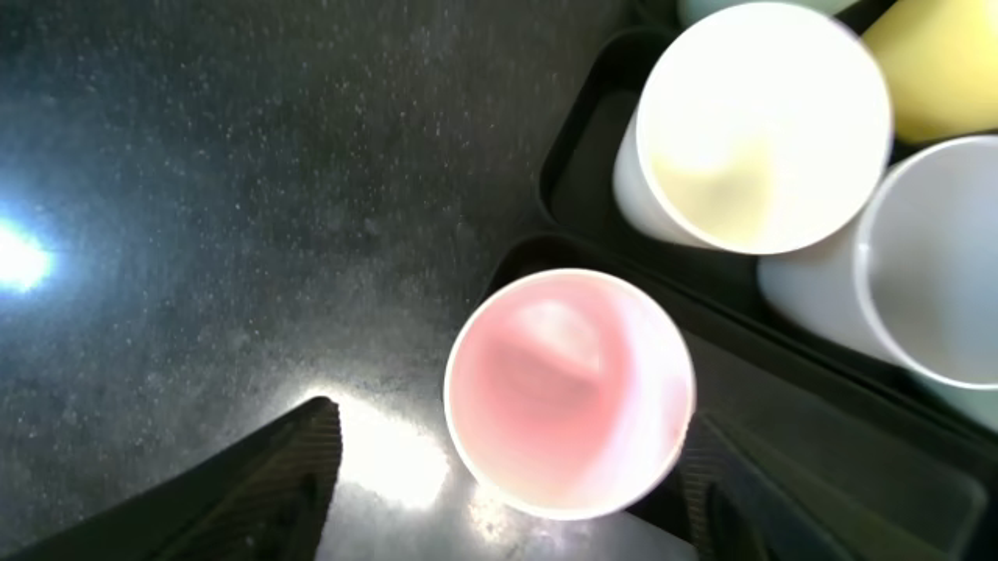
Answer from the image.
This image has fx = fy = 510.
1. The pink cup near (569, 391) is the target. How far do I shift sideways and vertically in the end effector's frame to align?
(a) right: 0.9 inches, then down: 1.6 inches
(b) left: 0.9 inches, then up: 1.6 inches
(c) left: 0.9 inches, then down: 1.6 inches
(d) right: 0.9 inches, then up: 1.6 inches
a
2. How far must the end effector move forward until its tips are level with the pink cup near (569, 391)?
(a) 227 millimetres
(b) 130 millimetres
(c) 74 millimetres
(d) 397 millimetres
c
